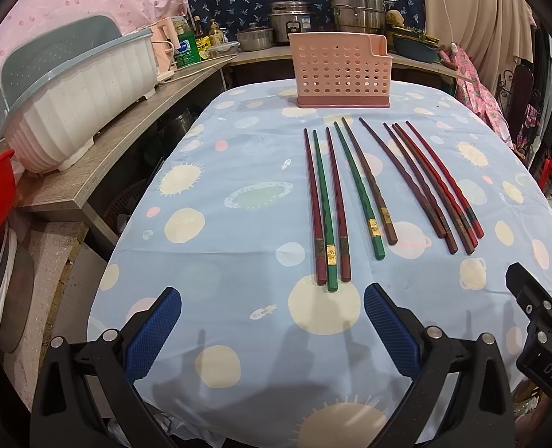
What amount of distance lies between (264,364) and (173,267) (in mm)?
122

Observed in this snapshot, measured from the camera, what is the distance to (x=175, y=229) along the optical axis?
0.23 m

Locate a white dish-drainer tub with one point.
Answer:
(77,101)

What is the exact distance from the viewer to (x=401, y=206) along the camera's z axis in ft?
0.67

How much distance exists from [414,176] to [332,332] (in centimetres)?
20.2

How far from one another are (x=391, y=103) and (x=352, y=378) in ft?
1.52

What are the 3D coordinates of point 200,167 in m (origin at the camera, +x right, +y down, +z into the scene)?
(-0.104, -0.078, 0.292)

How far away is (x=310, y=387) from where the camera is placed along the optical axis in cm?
11.9

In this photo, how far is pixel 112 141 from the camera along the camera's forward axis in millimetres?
282

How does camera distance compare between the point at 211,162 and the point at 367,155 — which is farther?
the point at 211,162

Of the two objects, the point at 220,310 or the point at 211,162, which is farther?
the point at 211,162

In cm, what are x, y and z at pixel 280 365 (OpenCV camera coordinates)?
(0.4, 9.7, 13.3)

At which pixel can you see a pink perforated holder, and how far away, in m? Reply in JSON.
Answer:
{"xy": [343, 74], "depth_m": 0.314}

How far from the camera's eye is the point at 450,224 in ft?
0.59

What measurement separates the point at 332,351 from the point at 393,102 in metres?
0.45

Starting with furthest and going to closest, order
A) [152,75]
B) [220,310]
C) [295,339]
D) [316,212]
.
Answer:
[152,75] > [316,212] > [220,310] > [295,339]

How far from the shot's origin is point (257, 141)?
1.025ft

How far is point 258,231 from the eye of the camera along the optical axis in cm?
20.9

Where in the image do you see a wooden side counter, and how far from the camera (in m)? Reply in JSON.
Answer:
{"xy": [117, 138], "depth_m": 0.287}

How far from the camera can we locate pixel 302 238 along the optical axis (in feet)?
0.65

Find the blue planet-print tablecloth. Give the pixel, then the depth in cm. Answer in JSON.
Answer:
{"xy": [212, 247], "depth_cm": 20.5}
